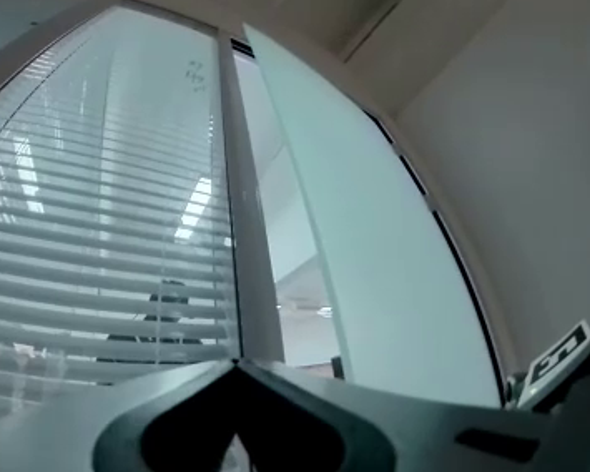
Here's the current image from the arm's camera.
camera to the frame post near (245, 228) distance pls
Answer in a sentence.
The frame post near (245, 228) is at a depth of 33.2 centimeters.
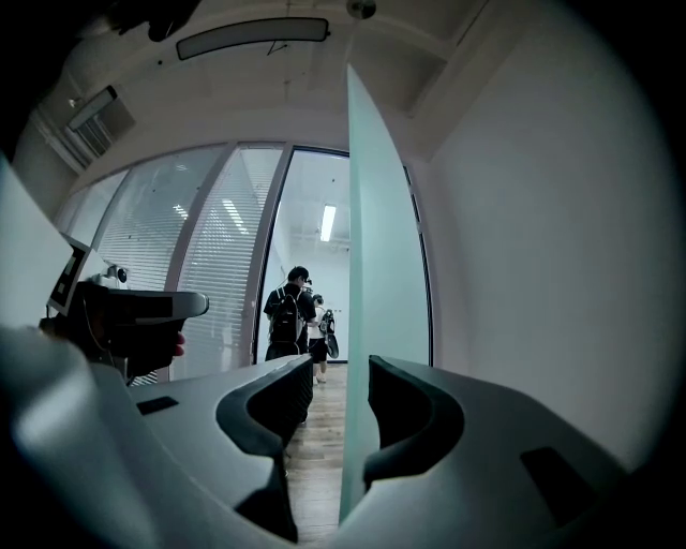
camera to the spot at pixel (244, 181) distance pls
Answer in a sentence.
The spot at pixel (244, 181) is at a depth of 81.6 centimeters.
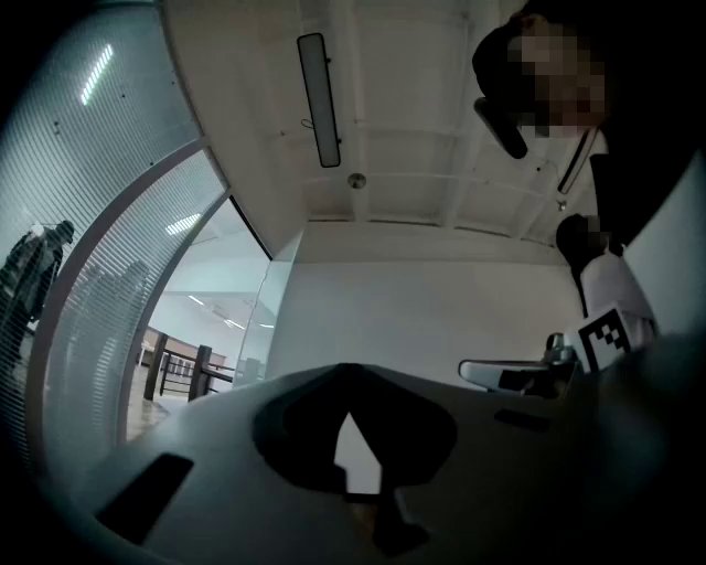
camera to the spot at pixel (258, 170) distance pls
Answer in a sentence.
The spot at pixel (258, 170) is at a depth of 139.3 centimeters.
